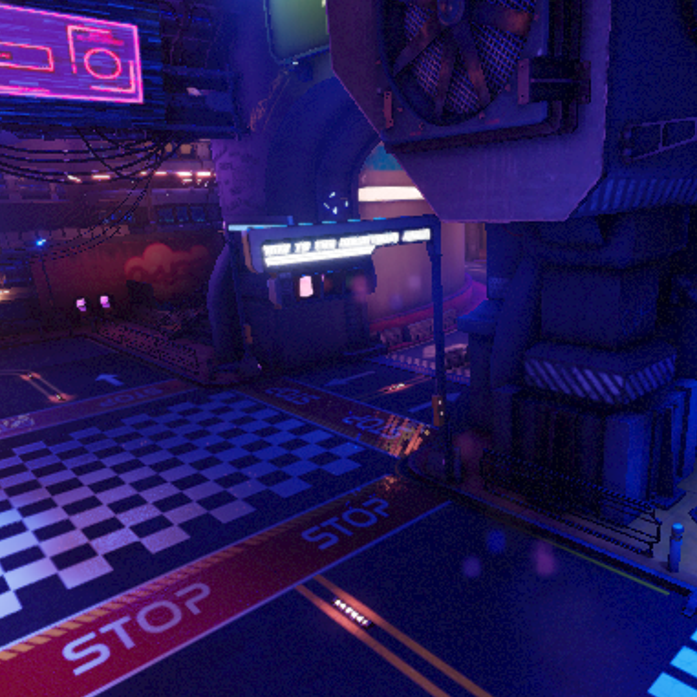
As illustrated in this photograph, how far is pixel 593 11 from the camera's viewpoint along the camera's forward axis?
931cm

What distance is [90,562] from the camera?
48.2 feet

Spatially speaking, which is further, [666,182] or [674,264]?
[674,264]

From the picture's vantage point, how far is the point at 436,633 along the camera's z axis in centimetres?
1059

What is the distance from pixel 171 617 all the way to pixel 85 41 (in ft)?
66.9

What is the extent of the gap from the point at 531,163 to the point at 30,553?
1482 centimetres

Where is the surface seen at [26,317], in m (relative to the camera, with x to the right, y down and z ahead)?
(-22.08, -1.84, 45.62)

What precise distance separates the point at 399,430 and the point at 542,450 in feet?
23.4

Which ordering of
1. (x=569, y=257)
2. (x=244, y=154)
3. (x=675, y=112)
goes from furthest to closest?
(x=244, y=154), (x=569, y=257), (x=675, y=112)

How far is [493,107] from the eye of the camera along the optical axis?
33.0 ft

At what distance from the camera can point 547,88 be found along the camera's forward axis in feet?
31.3

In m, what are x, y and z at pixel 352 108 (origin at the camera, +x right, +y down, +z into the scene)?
(0.39, -10.03, 26.23)

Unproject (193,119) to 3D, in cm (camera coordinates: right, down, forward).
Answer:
(-633, -958, 2743)

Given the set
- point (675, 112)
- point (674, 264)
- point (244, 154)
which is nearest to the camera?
point (675, 112)

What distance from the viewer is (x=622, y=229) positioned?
40.1 ft

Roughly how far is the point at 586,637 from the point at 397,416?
42.4 ft

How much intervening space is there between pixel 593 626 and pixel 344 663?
4.73m

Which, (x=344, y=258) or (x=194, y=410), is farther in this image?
(x=194, y=410)

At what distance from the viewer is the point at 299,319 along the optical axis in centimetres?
2982

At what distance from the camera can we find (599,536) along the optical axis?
12562 millimetres

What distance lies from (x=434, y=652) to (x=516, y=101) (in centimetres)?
967

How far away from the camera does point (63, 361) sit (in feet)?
119

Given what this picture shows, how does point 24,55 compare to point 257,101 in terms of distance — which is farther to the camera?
point 257,101
